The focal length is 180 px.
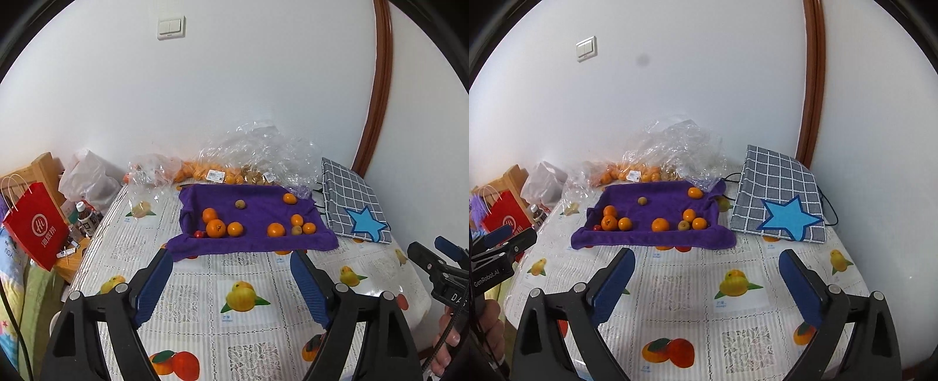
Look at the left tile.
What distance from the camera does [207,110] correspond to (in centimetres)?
54.3

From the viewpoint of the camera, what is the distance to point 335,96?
1.677ft

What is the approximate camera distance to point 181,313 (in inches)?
9.98

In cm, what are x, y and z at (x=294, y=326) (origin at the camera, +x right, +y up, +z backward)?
(10.8, -21.0, -24.1)

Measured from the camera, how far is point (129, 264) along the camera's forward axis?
1.037 ft

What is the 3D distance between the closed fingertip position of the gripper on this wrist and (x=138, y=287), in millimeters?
73

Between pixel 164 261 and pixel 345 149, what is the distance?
82.6 cm

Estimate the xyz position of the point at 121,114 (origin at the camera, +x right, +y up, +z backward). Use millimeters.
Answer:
(-398, 321, -507)

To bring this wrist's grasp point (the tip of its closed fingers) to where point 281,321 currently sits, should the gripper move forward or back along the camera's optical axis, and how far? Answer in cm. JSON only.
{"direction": "forward", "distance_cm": 12.0}

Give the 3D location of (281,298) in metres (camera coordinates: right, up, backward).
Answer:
(0.092, -0.174, -0.288)

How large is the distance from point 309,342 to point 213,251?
0.858ft

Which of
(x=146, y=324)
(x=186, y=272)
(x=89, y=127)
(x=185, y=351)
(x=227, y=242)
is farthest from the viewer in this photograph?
(x=89, y=127)

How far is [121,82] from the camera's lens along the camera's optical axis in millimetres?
428

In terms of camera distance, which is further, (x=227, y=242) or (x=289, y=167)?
(x=289, y=167)

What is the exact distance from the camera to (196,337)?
22.2cm

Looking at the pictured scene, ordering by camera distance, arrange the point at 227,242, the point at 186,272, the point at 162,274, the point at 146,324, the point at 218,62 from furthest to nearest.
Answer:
1. the point at 218,62
2. the point at 227,242
3. the point at 186,272
4. the point at 146,324
5. the point at 162,274

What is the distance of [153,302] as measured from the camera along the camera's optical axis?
0.079m

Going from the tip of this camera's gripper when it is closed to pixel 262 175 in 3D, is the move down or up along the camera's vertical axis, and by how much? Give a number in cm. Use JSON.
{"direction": "up", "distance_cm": 12.6}

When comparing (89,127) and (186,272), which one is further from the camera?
(89,127)

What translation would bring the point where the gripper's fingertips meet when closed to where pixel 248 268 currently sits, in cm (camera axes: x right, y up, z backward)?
(3.3, -9.4, -21.3)

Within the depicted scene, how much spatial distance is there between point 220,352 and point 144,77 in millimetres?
738

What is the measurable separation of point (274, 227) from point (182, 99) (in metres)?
0.491

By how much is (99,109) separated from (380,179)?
1158mm

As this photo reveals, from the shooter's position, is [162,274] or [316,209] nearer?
[162,274]

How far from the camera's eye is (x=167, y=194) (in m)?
0.516

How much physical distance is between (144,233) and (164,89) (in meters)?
0.456

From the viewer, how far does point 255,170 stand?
1.905 feet
